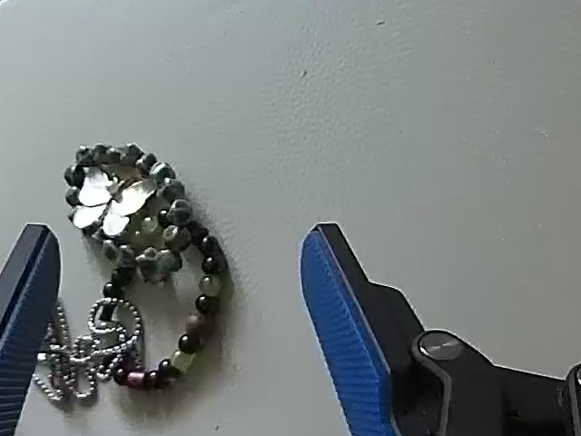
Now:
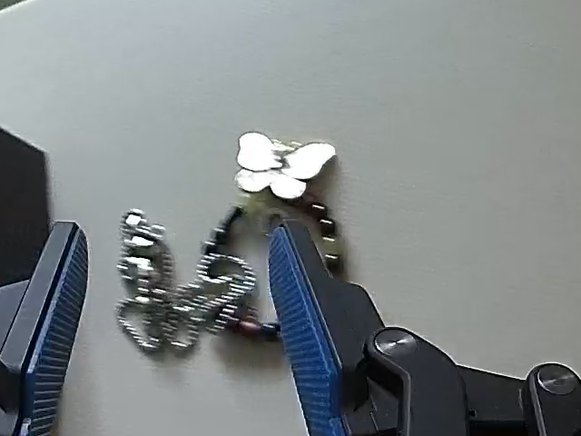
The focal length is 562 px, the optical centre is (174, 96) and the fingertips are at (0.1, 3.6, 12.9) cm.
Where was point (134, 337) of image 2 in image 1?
[43, 389]
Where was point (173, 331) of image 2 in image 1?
[74, 382]
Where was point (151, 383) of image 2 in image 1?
[65, 434]
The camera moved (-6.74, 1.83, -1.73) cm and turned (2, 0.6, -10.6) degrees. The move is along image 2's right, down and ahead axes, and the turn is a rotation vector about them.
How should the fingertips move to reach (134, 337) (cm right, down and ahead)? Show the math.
In image 1: (43, 389)
Lens distortion: too large to triangulate
Depth by eye ≈ 23.8 cm
Right of the camera ≈ -1.8 cm
Down from the camera ≈ 10.9 cm
Offset = (right, down, depth) - fingertips = (-1.8, 10.9, 23.8) - (0.1, 3.6, 12.9) = (-1.9, 7.3, 10.9) cm
If I closed now, would that point be between the fingertips? no
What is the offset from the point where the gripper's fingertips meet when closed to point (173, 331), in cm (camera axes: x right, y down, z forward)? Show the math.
In image 1: (74, 382)
Lens distortion: too large to triangulate
Depth by eye ≈ 23.1 cm
Right of the camera ≈ 0.0 cm
Down from the camera ≈ 10.3 cm
Offset = (right, down, depth) - fingertips = (0.0, 10.3, 23.1) - (0.1, 3.6, 12.9) = (-0.1, 6.7, 10.2) cm
If I closed now, would that point be between the fingertips? no
